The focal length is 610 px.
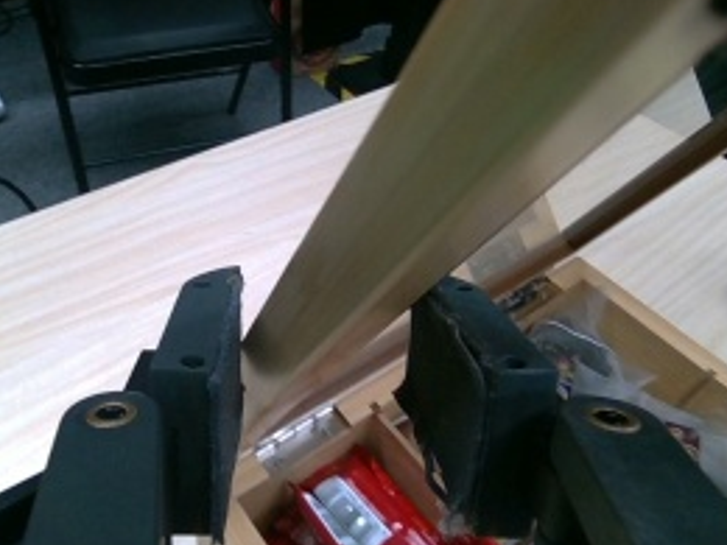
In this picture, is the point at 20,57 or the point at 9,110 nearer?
the point at 9,110

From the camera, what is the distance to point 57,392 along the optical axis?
307mm

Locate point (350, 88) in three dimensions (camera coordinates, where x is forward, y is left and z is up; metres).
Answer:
(1.658, 0.039, 0.495)

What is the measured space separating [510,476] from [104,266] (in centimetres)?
34.8

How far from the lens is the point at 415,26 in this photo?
5.126 ft

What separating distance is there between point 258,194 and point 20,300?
0.594ft

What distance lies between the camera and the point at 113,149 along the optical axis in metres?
1.443

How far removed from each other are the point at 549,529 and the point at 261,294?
312 mm

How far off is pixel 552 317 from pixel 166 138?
4.531 ft

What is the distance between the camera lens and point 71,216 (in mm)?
401

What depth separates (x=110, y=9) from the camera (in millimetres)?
1056

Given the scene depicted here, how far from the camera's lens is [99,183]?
4.378 ft

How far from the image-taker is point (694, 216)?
49.8 centimetres

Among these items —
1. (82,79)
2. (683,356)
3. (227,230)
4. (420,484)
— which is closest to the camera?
(420,484)

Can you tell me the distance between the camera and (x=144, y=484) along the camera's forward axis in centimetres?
5.7

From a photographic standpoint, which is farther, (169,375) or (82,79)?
(82,79)

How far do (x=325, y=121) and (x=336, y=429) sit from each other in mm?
342

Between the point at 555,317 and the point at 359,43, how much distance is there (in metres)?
1.635

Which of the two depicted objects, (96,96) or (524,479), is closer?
(524,479)

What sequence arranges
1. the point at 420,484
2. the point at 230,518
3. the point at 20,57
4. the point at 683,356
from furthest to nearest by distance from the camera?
the point at 20,57 → the point at 683,356 → the point at 420,484 → the point at 230,518

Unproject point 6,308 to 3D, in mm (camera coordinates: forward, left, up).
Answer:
(338, 214, -22)

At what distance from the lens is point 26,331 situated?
1.084 ft

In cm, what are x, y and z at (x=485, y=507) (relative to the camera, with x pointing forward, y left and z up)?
(8.1, -1.6, -3.1)
